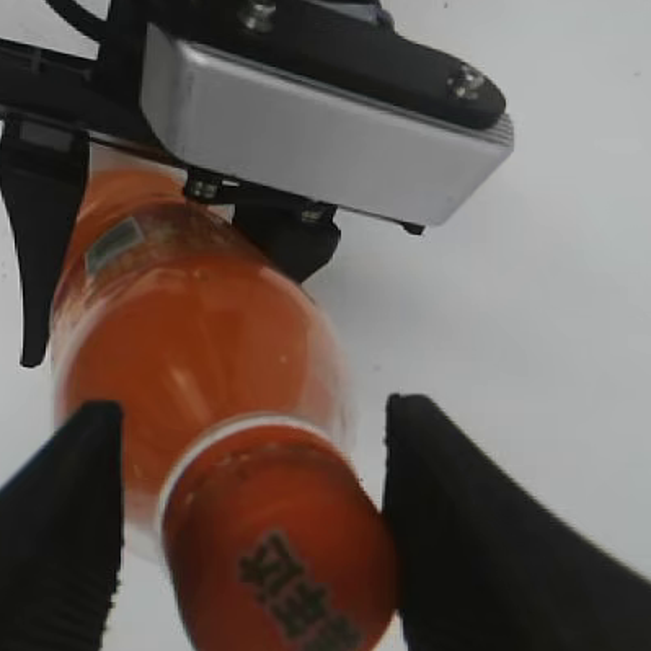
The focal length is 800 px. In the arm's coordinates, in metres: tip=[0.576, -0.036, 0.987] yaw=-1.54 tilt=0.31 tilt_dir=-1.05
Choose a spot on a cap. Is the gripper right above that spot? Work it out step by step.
Cap: at (289, 575)
Spot straight below the gripper: (259, 458)
Gap right in the picture ≈ -0.006 m (as if seen from straight overhead; perspective puts the point's pixel right of the landing spot)
Gap up in the picture ≈ 0.003 m
Picture right, in the arm's axes = (cos(yaw), sin(yaw)) = (cos(-1.54), sin(-1.54)) = (0.031, -1.000)
Picture up, in the arm's axes = (-sin(yaw), cos(yaw)) = (1.000, 0.031)
Move = gap right * picture right + gap up * picture up = -0.006 * (0.031, -1.000) + 0.003 * (1.000, 0.031) = (0.003, 0.006) m
Target = tip + move = (0.576, -0.036) + (0.003, 0.006) = (0.579, -0.030) m
Length of the move = sqrt(0.003^2 + 0.006^2) = 0.007 m
Lined up (within 0.02 m)? 0.007 < 0.02, so yes
